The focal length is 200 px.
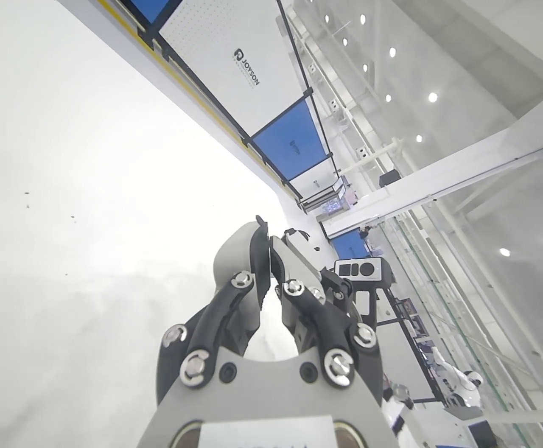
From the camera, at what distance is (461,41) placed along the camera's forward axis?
2.31 meters

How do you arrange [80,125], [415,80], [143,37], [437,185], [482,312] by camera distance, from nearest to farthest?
[80,125]
[143,37]
[437,185]
[415,80]
[482,312]

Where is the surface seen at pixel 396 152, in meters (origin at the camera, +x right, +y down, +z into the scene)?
(2.939, -1.914, 4.333)

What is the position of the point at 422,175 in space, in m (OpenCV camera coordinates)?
(2.240, -0.884, 2.753)

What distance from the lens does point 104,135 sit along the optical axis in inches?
8.61

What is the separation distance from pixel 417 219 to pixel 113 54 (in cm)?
546.7

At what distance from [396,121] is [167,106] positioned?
17.163ft

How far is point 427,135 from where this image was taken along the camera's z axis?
348.8 centimetres

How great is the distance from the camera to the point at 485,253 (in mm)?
3377

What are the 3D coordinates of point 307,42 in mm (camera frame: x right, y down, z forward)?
(1029, -4950, 4803)

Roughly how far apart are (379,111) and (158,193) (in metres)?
5.73

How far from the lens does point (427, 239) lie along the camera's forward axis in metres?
4.25

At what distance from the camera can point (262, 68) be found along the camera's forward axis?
6.012 ft

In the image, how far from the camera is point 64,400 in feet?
0.37

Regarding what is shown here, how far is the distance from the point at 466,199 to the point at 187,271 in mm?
4826

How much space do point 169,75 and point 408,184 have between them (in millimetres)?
3298

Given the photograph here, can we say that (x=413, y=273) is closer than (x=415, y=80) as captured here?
No

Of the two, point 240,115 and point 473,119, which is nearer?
point 240,115

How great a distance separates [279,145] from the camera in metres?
2.72

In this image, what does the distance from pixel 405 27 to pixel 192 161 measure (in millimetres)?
4706

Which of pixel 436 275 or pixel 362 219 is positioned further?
pixel 436 275

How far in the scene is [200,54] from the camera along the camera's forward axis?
5.467ft

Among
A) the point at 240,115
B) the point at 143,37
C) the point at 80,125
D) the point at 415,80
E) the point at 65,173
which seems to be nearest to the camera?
the point at 65,173
